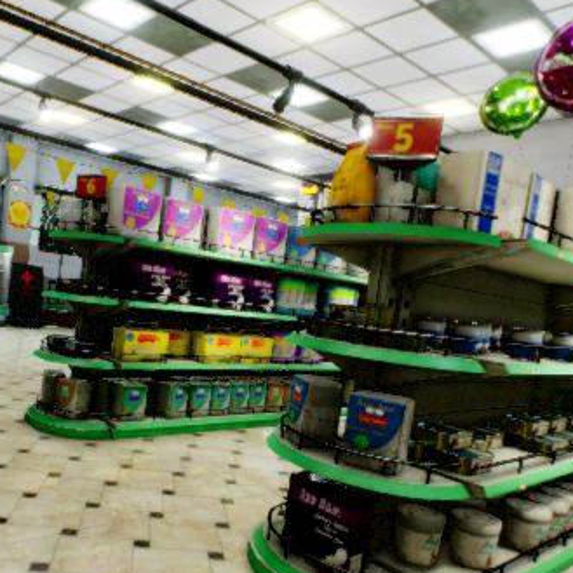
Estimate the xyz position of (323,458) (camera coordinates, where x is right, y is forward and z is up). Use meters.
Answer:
(0.17, 2.82, -0.89)

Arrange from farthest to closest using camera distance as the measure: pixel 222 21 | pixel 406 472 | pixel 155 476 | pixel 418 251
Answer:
pixel 222 21 > pixel 155 476 > pixel 418 251 > pixel 406 472

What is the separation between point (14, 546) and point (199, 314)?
389 cm

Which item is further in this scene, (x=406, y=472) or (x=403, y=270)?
(x=403, y=270)

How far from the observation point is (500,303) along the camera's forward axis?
4064mm

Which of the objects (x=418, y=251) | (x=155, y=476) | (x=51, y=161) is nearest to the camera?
(x=418, y=251)

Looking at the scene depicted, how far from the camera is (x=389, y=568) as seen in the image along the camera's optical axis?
119 inches

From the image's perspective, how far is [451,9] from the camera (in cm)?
704

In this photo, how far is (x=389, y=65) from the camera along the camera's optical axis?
8612 millimetres

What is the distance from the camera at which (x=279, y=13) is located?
731 centimetres

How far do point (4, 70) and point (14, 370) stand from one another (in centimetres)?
554

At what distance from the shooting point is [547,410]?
15.2 feet

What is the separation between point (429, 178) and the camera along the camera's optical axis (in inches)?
137

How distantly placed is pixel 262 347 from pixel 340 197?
360cm

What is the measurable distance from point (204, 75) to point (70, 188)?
312 inches

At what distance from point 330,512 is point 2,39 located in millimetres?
8848

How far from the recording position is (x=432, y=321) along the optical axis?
3.15 m

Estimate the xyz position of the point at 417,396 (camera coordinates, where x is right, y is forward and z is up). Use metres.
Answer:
(0.75, 3.39, -0.67)

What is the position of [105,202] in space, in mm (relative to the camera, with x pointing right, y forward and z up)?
(-1862, 5567, 826)

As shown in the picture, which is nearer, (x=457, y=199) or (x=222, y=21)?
(x=457, y=199)

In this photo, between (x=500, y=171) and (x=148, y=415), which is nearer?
(x=500, y=171)

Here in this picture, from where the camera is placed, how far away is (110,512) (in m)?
3.40

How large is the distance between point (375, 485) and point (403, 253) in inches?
46.6
